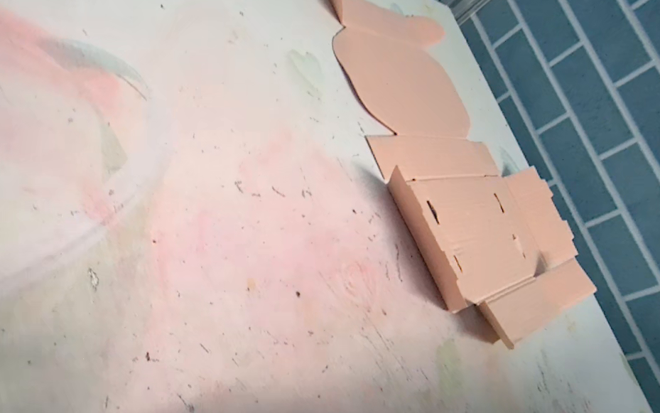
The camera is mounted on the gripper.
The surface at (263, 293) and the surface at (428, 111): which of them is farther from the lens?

The surface at (428, 111) is farther.

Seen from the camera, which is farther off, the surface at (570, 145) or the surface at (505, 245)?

The surface at (570, 145) is the farther one.

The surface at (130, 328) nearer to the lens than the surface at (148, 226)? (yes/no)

Yes.

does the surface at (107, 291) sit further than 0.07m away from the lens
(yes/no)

Yes.

